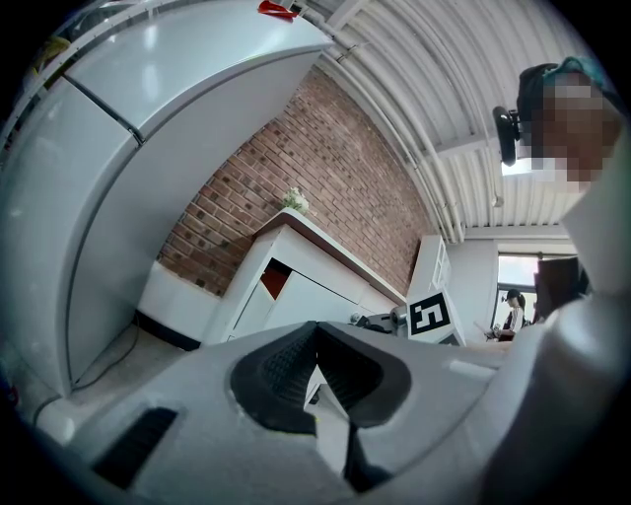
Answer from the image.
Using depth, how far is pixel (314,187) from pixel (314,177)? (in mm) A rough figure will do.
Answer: 82 millimeters
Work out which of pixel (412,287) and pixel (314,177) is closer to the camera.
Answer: pixel (314,177)
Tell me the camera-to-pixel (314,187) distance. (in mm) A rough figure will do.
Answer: 989 millimeters
